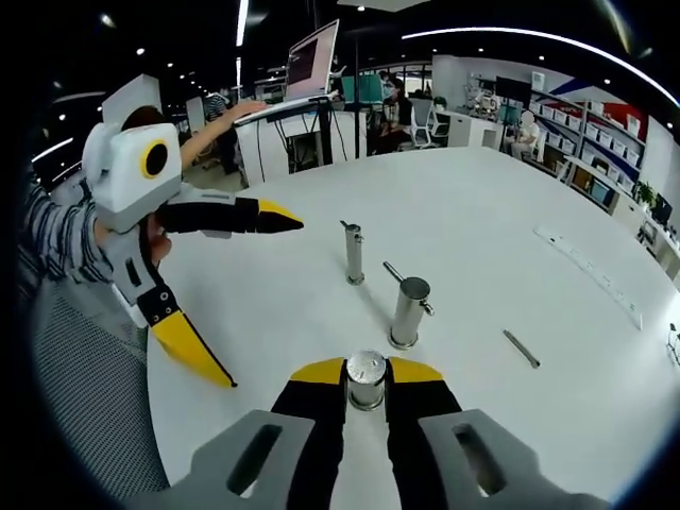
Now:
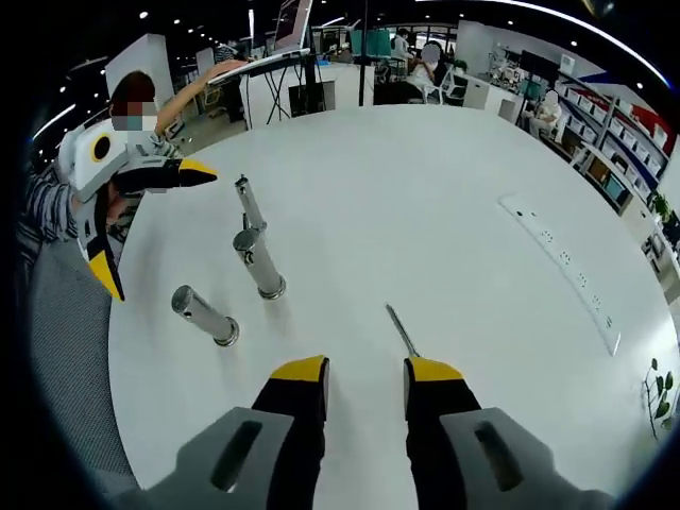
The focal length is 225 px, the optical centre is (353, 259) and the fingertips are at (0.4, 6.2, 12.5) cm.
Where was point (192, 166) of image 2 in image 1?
[275, 209]
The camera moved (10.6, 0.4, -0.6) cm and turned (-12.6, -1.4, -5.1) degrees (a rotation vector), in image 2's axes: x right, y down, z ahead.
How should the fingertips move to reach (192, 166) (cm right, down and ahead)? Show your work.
Match in image 1: (275, 209)
Lens distortion: too large to triangulate
Depth by eye: about 18.2 cm
Right of the camera: about -17.5 cm
Down from the camera: about -10.2 cm
From the fingertips = (right, down, depth) - fingertips = (-17.5, -10.2, 18.2) - (0.4, 6.2, 12.5) = (-17.9, -16.4, 5.7) cm
Between the fingers? no
